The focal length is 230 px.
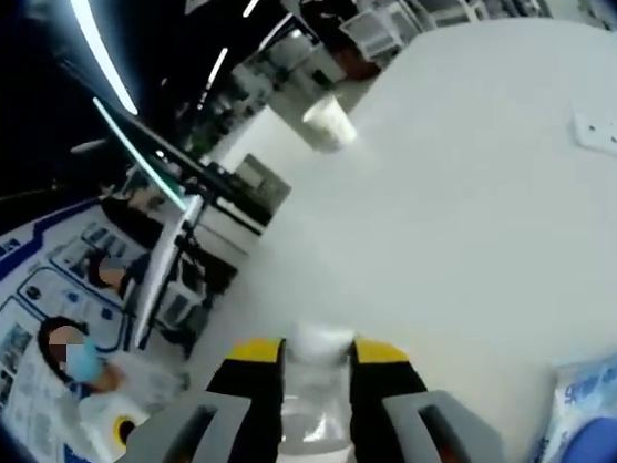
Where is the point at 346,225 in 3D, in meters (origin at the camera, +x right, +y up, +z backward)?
(0.048, 0.008, -0.299)

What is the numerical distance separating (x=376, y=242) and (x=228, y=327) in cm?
28.4

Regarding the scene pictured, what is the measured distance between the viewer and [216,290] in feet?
5.652

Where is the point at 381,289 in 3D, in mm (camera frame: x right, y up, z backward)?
(70, -56, -213)

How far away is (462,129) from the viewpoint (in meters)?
0.236

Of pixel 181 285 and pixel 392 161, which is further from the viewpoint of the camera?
pixel 181 285

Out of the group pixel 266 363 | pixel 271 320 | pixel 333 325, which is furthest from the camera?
pixel 271 320

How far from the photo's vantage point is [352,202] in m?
0.315

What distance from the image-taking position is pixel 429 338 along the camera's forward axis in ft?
0.509

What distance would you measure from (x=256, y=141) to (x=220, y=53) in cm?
351.7

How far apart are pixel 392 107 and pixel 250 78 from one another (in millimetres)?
4664

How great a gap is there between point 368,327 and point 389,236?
9.8cm

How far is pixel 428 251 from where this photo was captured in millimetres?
198

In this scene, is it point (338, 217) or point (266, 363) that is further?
point (338, 217)

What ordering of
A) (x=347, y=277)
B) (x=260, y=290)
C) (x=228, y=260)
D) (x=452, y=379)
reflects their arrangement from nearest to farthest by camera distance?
(x=452, y=379) → (x=347, y=277) → (x=260, y=290) → (x=228, y=260)

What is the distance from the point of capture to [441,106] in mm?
284

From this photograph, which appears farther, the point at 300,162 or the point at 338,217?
the point at 300,162

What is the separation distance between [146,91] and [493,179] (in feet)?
16.356

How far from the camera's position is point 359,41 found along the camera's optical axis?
1868 mm

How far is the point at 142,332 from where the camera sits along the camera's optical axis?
27.6 centimetres

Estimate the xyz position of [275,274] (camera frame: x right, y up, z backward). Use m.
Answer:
(-0.051, -0.065, -0.351)

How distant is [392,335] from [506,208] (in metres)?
0.155

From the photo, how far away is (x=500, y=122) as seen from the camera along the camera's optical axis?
0.194 metres
